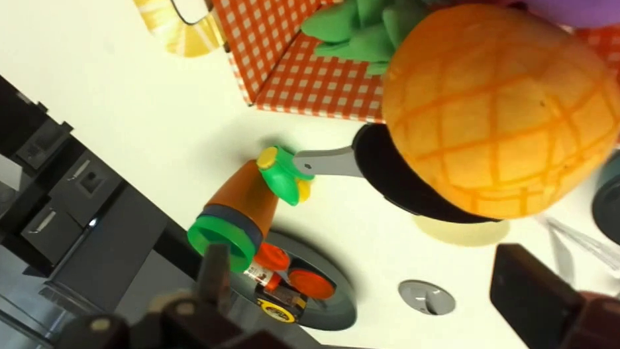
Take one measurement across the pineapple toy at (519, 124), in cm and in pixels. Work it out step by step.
Actual size ≈ 9.4 cm
Endpoints: (410, 32), (584, 180)
Apparent size = √((584 − 410)² + (180 − 32)²) = 228 px
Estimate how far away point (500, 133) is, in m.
0.180
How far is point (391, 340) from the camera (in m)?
0.794
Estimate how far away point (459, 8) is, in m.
0.209
